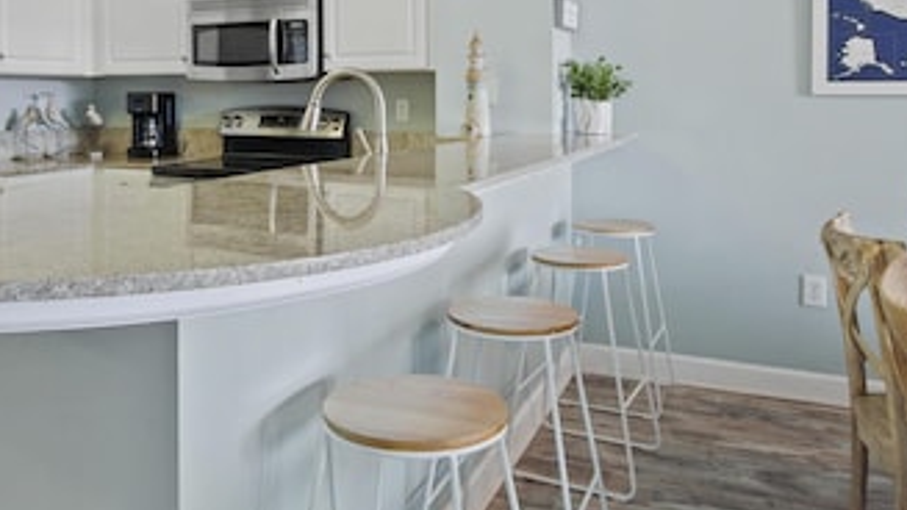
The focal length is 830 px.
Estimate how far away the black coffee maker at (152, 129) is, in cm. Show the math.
Endpoints: (152, 91), (152, 159)
True size ≈ 36.2 cm
Size in the image = 159 - 91 = 68 px
Distance = focal length · true size / size in the image = 830 · 36.2 / 68 = 441.9 cm
